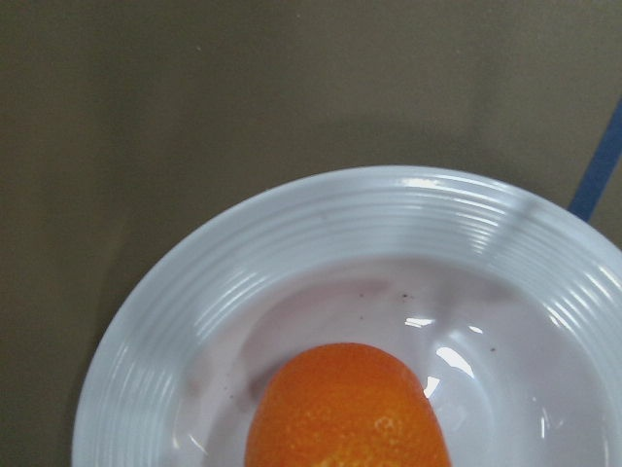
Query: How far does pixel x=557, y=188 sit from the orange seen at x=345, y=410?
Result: 0.123 m
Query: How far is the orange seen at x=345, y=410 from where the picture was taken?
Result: 0.135 m
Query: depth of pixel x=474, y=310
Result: 0.165 m
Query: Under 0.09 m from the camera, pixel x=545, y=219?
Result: Nope
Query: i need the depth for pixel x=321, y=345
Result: 0.168 m
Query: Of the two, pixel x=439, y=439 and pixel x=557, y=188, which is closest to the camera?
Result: Pixel x=439, y=439
